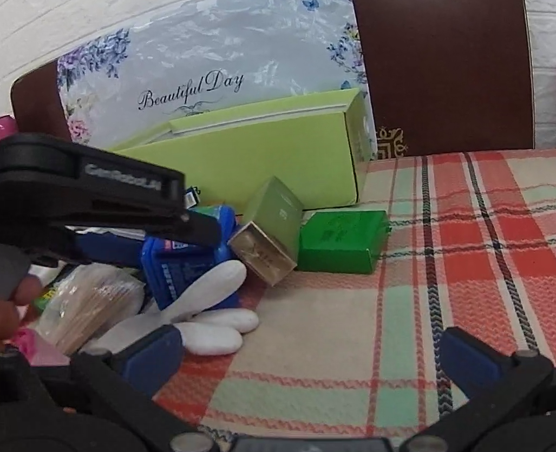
distance camera to the point at (203, 178) ... 39.8 cm
distance camera to the point at (137, 293) ... 26.9 cm
distance camera to the point at (79, 69) ... 56.2 cm
distance camera to the point at (119, 100) ... 56.6 cm
distance camera to the point at (90, 158) ... 14.2 cm
distance camera to the point at (349, 261) ... 27.3 cm
